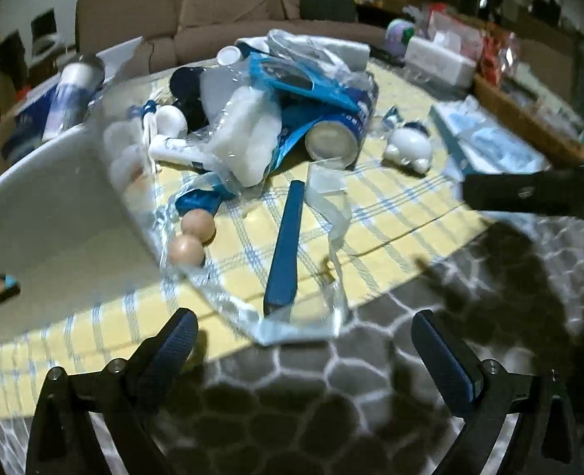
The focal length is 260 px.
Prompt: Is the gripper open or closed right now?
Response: It's open.

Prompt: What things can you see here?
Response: There are black gripper fingers, a dark blue stick-like object, a strip of clear plastic, two small brown round objects, a can, crumpled plastic, a white container and a yellow striped cloth on a dark patterned surface.

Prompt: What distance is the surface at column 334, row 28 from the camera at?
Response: ~955 mm

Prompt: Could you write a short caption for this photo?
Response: A robot gripper reaches toward a cluttered table with a yellow striped cloth and a pile of mixed items.

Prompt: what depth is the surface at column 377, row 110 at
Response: ~315 mm

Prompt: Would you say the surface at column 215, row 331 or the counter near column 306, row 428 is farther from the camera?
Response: The surface at column 215, row 331

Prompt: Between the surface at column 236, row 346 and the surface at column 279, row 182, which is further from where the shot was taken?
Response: The surface at column 279, row 182

